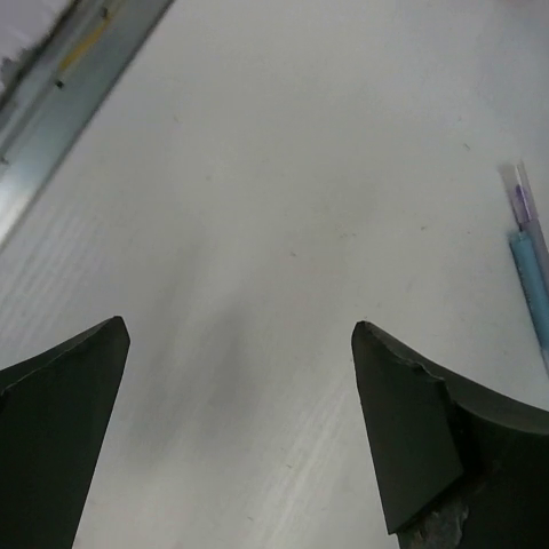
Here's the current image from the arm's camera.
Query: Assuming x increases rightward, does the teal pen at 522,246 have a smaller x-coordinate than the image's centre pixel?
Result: no
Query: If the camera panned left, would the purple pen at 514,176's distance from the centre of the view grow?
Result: yes
